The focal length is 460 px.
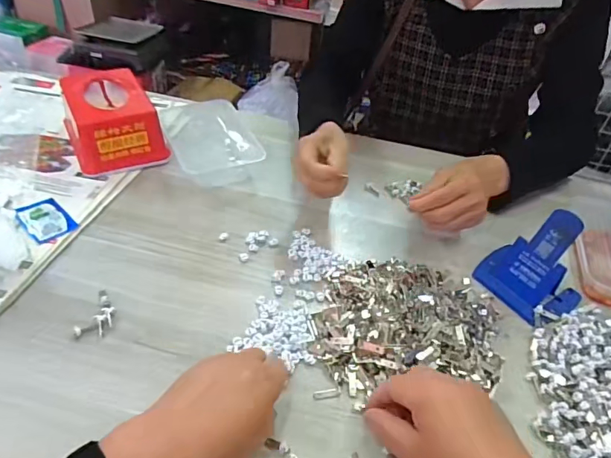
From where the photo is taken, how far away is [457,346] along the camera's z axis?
42.3 cm

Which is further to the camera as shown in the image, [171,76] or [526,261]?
[171,76]

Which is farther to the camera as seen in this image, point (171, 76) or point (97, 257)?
point (171, 76)

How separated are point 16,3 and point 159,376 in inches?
72.25

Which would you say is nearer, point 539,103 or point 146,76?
point 539,103

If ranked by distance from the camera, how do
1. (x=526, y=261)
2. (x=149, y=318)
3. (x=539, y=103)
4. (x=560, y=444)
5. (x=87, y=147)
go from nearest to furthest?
(x=560, y=444), (x=149, y=318), (x=526, y=261), (x=87, y=147), (x=539, y=103)

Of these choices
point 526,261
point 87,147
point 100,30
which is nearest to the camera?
point 526,261

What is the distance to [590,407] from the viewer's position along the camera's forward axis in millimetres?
399

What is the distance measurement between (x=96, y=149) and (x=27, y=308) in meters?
0.213

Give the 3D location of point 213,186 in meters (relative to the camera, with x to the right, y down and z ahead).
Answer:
(-0.118, -0.055, 0.593)

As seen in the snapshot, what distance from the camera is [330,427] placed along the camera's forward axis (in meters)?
0.390

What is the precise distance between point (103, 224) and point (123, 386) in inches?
7.95

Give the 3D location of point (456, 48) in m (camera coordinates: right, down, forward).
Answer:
(0.228, -0.273, 0.698)

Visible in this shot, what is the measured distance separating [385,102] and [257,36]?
1.355 m

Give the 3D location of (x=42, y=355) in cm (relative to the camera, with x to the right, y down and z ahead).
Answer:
(-23.0, 11.1, 40.5)

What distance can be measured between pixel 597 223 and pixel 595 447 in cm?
30.1

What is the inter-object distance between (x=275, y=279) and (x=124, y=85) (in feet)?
1.125

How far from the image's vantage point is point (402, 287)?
481mm

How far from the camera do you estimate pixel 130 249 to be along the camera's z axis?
0.495 meters

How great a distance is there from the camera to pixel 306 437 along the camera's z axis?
381mm

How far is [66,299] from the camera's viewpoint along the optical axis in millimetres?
441

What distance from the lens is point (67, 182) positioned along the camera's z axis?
0.563m

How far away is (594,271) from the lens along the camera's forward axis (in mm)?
567
